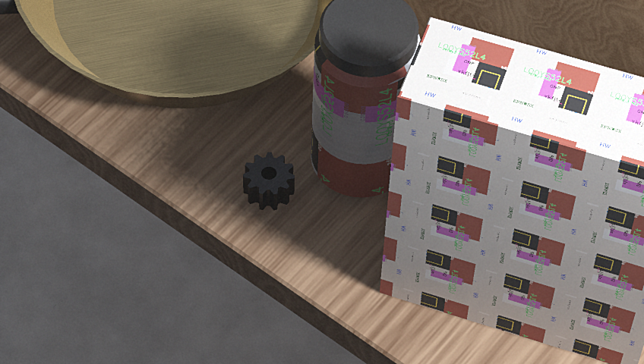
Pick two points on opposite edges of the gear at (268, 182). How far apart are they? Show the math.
True size ≈ 3.5 cm
Endpoints: (268, 152), (268, 205)
Apparent size = 205 - 152 = 53 px
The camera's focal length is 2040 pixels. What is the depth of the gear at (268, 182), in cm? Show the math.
Distance from the camera = focal length * true size / apparent size = 2040 * 3.5 / 53 = 134.7 cm
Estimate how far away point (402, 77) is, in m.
1.245
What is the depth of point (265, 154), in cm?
136.6
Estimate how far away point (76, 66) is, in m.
1.352
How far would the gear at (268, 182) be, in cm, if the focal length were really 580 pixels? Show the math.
Distance from the camera = focal length * true size / apparent size = 580 * 3.5 / 53 = 38.3 cm
